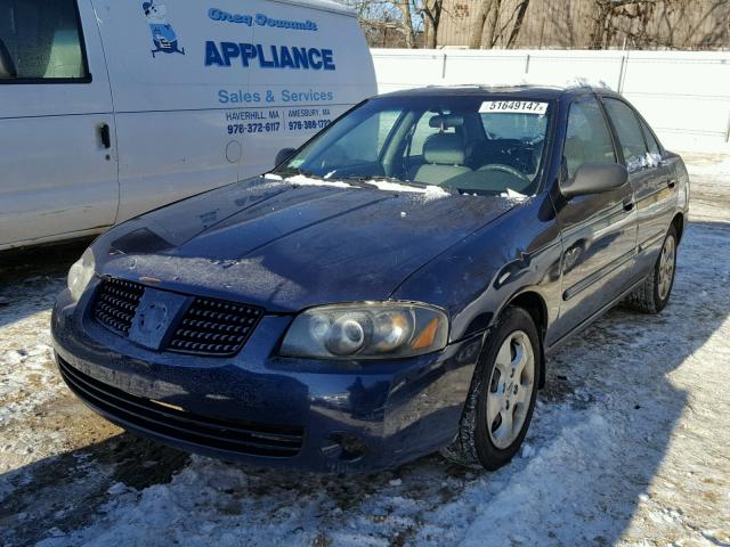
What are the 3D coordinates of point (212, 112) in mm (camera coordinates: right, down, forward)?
(-1272, -1348, 5945)

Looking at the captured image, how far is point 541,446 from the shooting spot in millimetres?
3131

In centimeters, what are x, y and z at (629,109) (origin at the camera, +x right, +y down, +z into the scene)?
(180, -112, 486)

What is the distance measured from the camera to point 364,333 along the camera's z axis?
93.8 inches

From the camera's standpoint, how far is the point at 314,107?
704cm

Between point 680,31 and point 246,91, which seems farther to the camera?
point 680,31

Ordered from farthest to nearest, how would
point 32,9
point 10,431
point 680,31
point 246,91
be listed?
1. point 680,31
2. point 246,91
3. point 32,9
4. point 10,431

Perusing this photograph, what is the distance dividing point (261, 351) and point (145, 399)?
1.74 ft

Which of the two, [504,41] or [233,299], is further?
[504,41]

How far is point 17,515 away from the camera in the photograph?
2604 millimetres

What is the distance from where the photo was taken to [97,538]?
2.46m

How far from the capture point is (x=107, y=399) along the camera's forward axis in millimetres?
2730

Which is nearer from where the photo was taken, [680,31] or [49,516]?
[49,516]

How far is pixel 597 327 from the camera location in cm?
482

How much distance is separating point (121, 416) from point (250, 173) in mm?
4031

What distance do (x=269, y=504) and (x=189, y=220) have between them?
128 cm

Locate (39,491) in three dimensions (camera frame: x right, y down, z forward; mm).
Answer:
(-1261, 846, 2756)

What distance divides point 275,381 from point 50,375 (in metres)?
2.03

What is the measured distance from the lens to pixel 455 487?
282 centimetres

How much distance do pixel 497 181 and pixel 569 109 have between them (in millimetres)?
687

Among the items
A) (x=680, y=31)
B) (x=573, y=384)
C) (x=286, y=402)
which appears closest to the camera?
(x=286, y=402)

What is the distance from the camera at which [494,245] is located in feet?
9.27

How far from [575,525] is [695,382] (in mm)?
1778
